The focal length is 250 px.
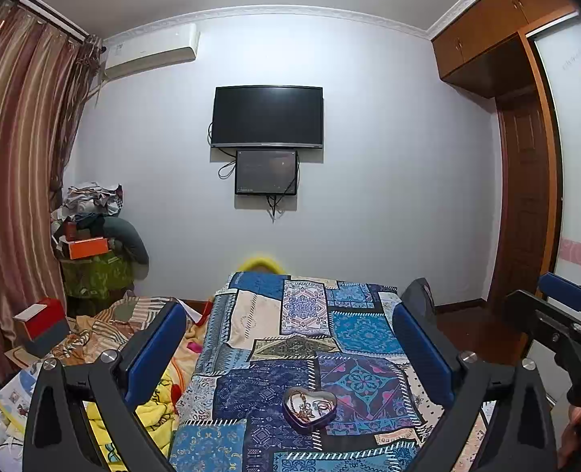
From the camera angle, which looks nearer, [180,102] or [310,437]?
[310,437]

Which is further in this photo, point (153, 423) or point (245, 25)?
point (245, 25)

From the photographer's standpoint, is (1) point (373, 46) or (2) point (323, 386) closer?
(2) point (323, 386)

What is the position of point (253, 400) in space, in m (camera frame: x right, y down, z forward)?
(-0.071, 0.319, 0.401)

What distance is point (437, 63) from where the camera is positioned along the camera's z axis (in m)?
1.50

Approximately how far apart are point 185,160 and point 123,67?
1106 millimetres

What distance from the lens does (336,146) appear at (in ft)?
5.27

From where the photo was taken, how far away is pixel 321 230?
5.568 ft

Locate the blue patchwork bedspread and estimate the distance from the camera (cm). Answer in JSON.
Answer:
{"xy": [301, 336], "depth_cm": 71.5}

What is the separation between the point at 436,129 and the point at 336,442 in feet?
6.82

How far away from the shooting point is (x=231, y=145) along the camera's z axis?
4.938 feet

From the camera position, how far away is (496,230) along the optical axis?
1745 millimetres

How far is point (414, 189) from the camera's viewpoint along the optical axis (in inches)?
66.00

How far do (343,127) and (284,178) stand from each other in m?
0.56

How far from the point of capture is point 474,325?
5.313ft

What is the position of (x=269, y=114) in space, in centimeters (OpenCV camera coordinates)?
(-13.4, -79.6, 148.4)

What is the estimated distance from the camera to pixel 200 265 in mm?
1698

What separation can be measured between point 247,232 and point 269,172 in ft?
1.44
